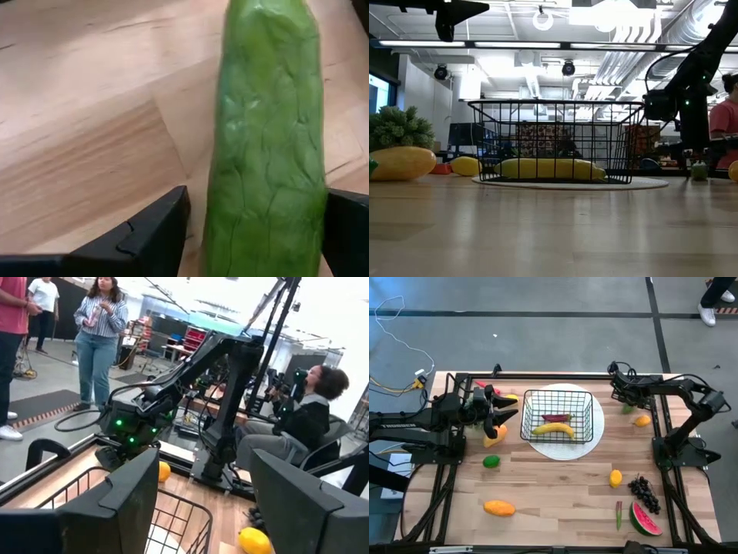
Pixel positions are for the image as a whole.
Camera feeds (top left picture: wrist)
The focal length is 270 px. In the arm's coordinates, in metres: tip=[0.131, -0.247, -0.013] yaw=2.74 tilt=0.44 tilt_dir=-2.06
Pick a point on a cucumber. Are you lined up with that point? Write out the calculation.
Cucumber: pixel (263, 150)
Spot straight below the gripper: (248, 196)
Gap right in the picture ≈ 0.000 m
Gap up in the picture ≈ 0.016 m
Picture right, in the arm's axes = (cos(yaw), sin(yaw)) = (cos(2.74), sin(2.74)) = (-0.920, 0.391)
Picture up, in the arm's axes = (-sin(yaw), cos(yaw)) = (-0.391, -0.920)
Move = gap right × picture right + gap up × picture up = 0.000 × (-0.920, 0.391) + 0.016 × (-0.391, -0.920) = (-0.006, -0.015) m
New position = tip + move = (0.131, -0.247) + (-0.006, -0.015) = (0.125, -0.262) m
Length of the move = √((-0.006)² + (-0.015)²) = 0.016 m
Lined up (within 0.02 m)? 0.016 < 0.02, so yes
